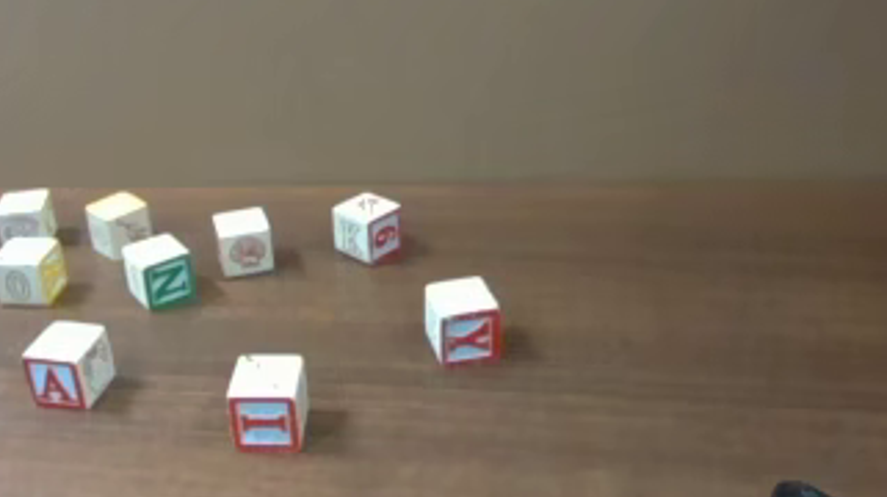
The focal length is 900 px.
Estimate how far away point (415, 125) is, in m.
0.611
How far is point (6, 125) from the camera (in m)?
0.658
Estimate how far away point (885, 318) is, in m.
0.437
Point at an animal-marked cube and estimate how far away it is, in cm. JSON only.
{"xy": [269, 382], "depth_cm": 38.2}
